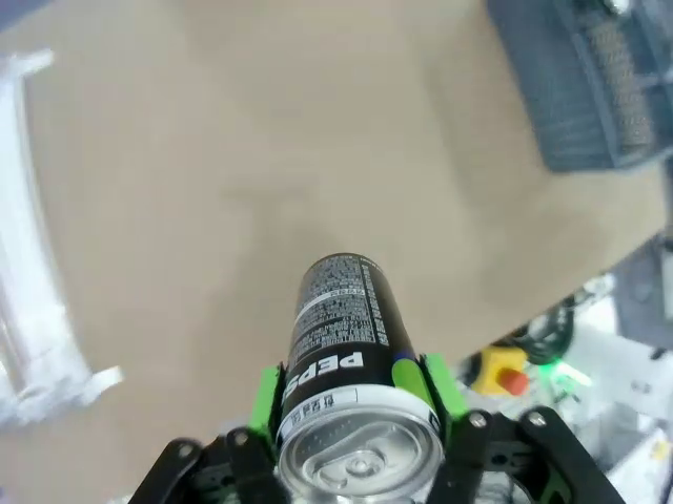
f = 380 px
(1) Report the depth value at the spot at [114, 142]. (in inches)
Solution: About 12.7 inches
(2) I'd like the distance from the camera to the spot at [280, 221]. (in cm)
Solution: About 37.6 centimetres
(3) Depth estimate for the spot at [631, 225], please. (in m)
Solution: About 0.519 metres
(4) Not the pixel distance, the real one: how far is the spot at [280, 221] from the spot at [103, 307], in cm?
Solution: About 20.7 centimetres
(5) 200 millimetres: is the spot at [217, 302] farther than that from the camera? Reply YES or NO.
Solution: YES
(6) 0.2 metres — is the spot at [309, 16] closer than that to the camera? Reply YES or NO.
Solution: NO
